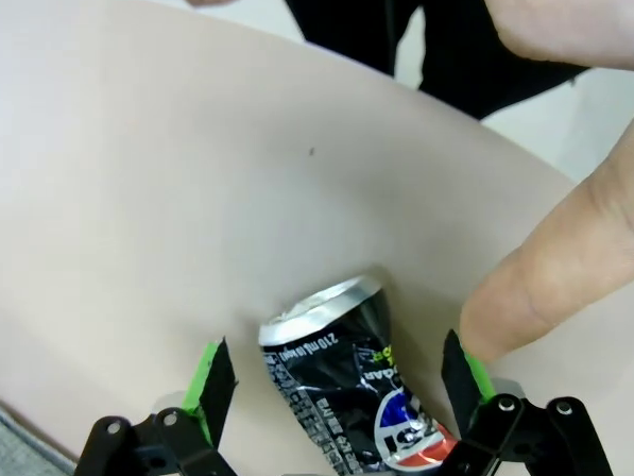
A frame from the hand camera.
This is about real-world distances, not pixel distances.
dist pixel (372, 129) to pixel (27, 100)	20.4cm.
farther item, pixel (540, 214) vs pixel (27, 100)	Pixel (27, 100).
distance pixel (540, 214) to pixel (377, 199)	7.5cm.
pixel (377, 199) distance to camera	16.3cm.
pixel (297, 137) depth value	16.5cm.
